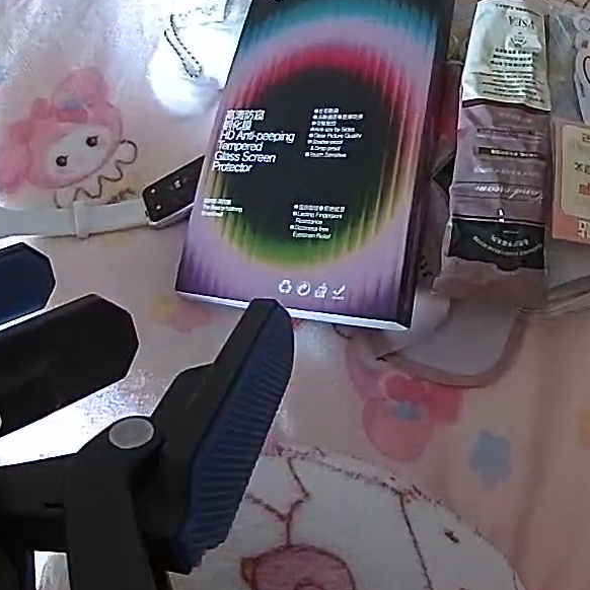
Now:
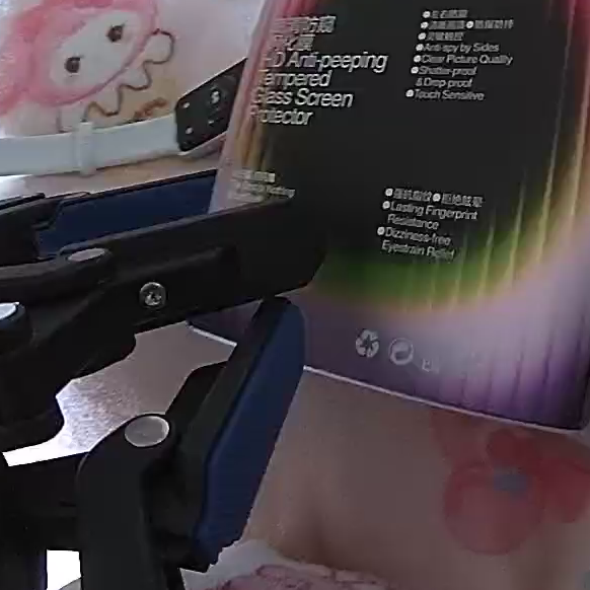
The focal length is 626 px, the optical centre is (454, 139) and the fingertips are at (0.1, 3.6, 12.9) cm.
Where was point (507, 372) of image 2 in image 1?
[359, 292]
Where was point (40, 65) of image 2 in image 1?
[35, 160]
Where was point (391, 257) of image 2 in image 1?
[297, 241]
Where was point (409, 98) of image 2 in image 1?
[306, 157]
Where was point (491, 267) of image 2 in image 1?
[349, 240]
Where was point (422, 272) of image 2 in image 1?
[313, 247]
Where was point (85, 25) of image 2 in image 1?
[68, 135]
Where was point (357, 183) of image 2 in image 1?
[277, 203]
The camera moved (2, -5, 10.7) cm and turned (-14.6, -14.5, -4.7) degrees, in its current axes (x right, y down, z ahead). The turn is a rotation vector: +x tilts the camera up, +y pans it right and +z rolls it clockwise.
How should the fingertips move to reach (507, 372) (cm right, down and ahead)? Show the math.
Match in image 1: (359, 292)
Lens distortion: large, but it has little effect on this depth
With the camera's turn undone = (359, 292) rotated by (14.6, 14.5, 4.7) degrees = (514, 127)
Parallax in y = 127 − 372 = -245 px
Pixels from centre = 127 − 139 = -12 px
Depth = (focal length × move down − pixels from centre × move ahead) ÷ parallax = (626 × (-5) − (-12) × 10.7) ÷ (-245) = (-3130 − (-128.4)) ÷ (-245) = -3001.6 ÷ (-245) = 12.3 cm
Right of the camera ≈ 1.1 cm
Down from the camera ≈ 4.8 cm
Offset = (right, down, depth) − fingertips = (1.1, 4.8, 12.3) − (0.1, 3.6, 12.9) = (1.0, 1.2, -0.6) cm
Between the fingers? yes
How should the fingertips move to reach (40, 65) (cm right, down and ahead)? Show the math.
Match in image 1: (35, 160)
Lens distortion: too large to triangulate
Depth ≈ 20.4 cm
Right of the camera ≈ -16.1 cm
Down from the camera ≈ -2.9 cm
Offset = (right, down, depth) − fingertips = (-16.1, -2.9, 20.4) − (0.1, 3.6, 12.9) = (-16.2, -6.5, 7.5) cm
Between the fingers? no
